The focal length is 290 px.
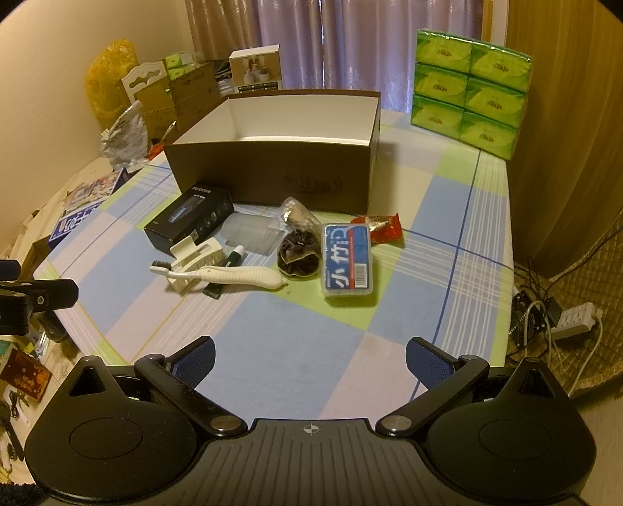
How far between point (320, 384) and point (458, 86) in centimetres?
63.7

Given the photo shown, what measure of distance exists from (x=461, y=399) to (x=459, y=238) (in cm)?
37.5

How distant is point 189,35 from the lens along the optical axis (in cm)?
145.5

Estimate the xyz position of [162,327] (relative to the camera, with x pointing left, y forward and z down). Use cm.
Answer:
(18.6, 32.9, 7.3)

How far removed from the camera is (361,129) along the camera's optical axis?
553 millimetres

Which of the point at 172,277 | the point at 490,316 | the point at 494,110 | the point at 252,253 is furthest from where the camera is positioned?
the point at 494,110

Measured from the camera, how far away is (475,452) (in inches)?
1.69

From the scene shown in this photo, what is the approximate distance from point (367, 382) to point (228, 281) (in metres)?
0.200

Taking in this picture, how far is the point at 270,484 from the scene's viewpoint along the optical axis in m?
0.040

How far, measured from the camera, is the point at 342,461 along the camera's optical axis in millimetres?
46

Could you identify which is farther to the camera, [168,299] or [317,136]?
[317,136]

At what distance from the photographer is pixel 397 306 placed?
329 millimetres

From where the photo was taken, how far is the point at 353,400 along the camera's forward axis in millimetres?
263

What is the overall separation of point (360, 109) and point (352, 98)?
2.8 cm

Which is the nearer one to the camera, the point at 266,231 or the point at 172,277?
the point at 172,277

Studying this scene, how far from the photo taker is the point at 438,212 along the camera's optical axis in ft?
1.392

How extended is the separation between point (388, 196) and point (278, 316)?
269 mm

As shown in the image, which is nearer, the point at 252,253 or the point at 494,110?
the point at 252,253

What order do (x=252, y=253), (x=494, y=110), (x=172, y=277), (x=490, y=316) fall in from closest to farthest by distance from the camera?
(x=490, y=316) → (x=172, y=277) → (x=252, y=253) → (x=494, y=110)

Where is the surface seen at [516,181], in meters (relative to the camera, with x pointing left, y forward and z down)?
(-0.578, 0.641, -0.247)

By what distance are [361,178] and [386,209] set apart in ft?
0.263

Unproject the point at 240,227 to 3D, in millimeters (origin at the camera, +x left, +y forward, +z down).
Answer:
(104, 416, -61)

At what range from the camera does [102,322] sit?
33.5 centimetres
